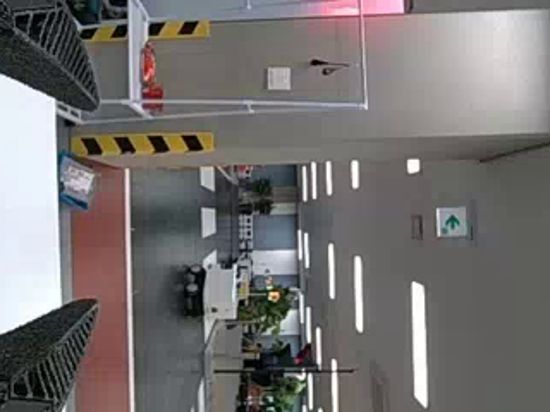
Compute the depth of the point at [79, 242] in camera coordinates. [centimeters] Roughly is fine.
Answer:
Around 205 cm.
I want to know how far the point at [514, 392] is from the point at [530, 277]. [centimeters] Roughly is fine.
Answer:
Around 81 cm.
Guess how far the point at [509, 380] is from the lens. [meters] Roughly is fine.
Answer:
Its depth is about 2.62 m.
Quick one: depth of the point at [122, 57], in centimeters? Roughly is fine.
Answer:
Around 198 cm.
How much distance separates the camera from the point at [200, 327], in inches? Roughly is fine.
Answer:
Depth: 240 in.
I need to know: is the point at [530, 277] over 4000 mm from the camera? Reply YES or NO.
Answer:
NO
